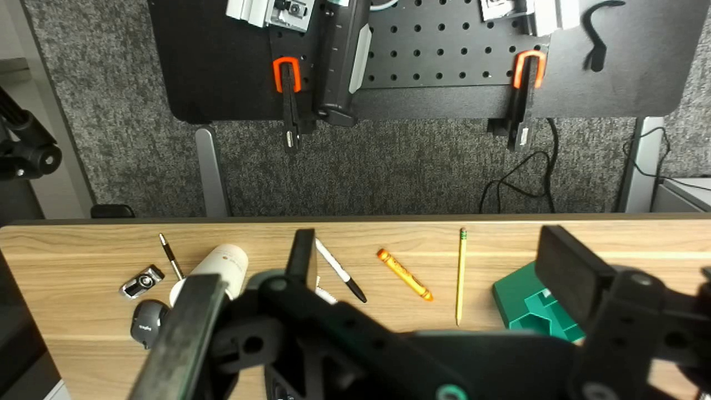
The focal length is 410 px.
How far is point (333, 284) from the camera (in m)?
0.637
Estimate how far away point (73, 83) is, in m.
1.300
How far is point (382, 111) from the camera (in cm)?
50.4
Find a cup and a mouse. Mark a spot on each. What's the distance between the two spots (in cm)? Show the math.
Cup: at (229, 263), depth ≈ 58.0 cm
Mouse: at (149, 322), depth ≈ 65.8 cm
Difference across the image ≈ 18.7 cm
Depth difference = 65.8 − 58.0 = 7.8 cm
Distance = √(difference across the image² + depth difference²) = √(18.7² + 7.8²) = 20.3 cm
